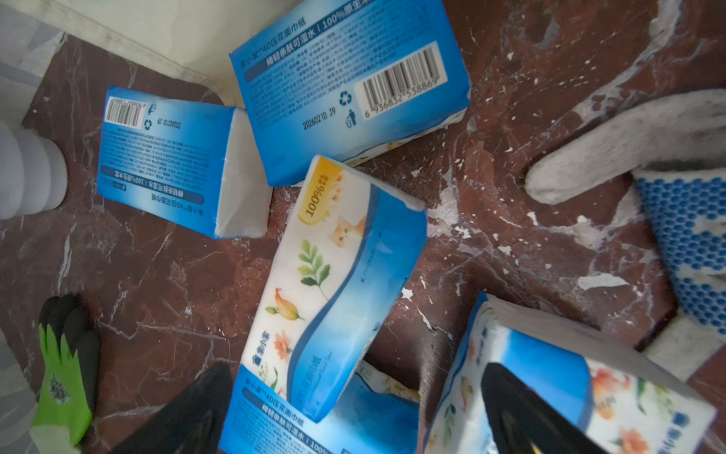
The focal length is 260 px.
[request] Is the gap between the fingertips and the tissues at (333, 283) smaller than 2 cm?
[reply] No.
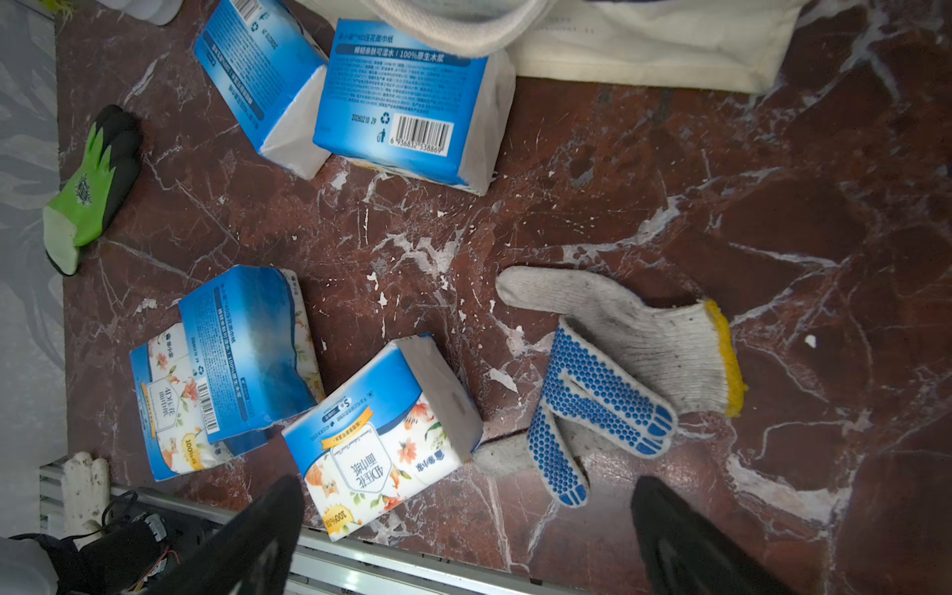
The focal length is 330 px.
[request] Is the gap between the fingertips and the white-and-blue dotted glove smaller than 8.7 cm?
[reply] No.
